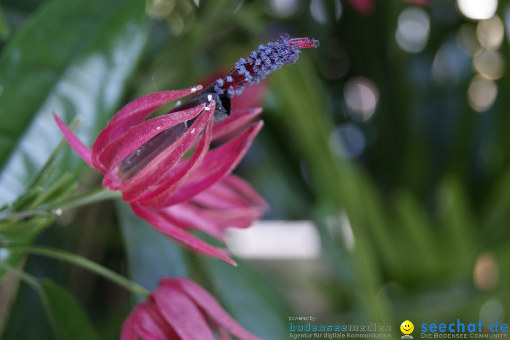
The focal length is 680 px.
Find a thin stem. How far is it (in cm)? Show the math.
Location: (84, 198)
Edges: (45, 206), (119, 192)
Span in the image = √((119 − 45)² + (206 − 192)²) = 75 px
True span ≈ 2.0 cm
Distance from the camera = focal length × true span / span in the image = 680 × 2.0 / 75 = 18.1 cm
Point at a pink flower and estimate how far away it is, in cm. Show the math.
Location: (169, 147)
Edges: (131, 204), (314, 40)
Span in the image = √((314 − 131)² + (204 − 40)²) = 246 px
True span ≈ 6.0 cm
Distance from the camera = focal length × true span / span in the image = 680 × 6.0 / 246 = 16.6 cm
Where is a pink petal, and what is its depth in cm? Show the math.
Location: (136, 115)
Edges: (92, 145), (199, 85)
Span in the image = √((199 − 92)² + (145 − 85)²) = 123 px
True span ≈ 2.9 cm
Distance from the camera = focal length × true span / span in the image = 680 × 2.9 / 123 = 16.0 cm
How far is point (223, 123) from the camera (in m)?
0.173
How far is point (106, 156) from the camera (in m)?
0.164
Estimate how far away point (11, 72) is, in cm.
20.3
